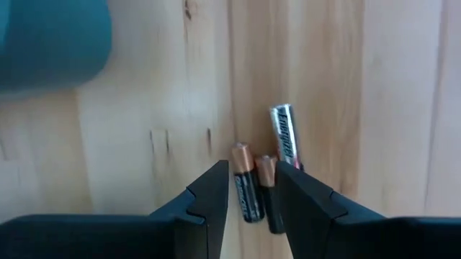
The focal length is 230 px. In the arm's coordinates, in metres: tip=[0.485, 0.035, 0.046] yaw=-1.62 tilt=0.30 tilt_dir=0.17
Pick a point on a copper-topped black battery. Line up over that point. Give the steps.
Copper-topped black battery: pixel (245, 191)
Spot straight below the gripper: (253, 161)
Offset right in the image ≈ -0.005 m
Offset up in the image ≈ -0.017 m
Image right, in the arm's axes = (cos(yaw), sin(yaw)) = (cos(-1.62), sin(-1.62)) = (-0.049, -0.999)
Image up, in the arm's axes = (-sin(yaw), cos(yaw)) = (0.999, -0.049)
Move = offset right * image right + offset up * image up = -0.005 * (-0.049, -0.999) + (-0.017) * (0.999, -0.049) = (-0.017, 0.006) m
Goal = tip + move = (0.485, 0.035) + (-0.017, 0.006) = (0.468, 0.041) m
Distance to move = sqrt((-0.017)^2 + 0.006^2) = 0.018 m
Lined up before moving (within 0.02 m)? 0.018 < 0.02, so yes
